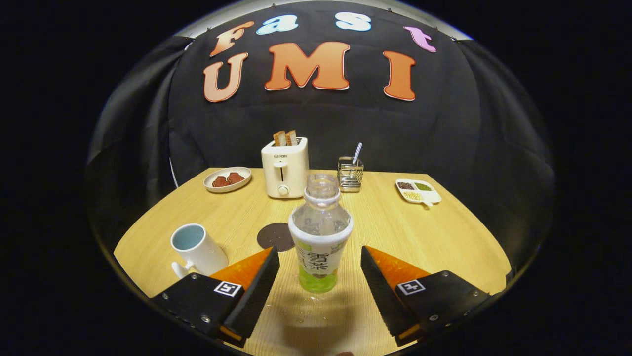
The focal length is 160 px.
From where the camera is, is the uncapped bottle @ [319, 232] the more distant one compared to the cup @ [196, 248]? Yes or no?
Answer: No
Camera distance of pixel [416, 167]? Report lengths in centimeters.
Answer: Roughly 68.2 centimeters
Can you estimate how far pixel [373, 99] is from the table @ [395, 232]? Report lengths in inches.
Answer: Roughly 22.6 inches
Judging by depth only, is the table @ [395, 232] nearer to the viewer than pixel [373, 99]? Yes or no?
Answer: Yes
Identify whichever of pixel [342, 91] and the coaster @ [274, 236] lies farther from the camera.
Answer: Pixel [342, 91]
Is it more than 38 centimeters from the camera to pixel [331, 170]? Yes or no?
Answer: Yes
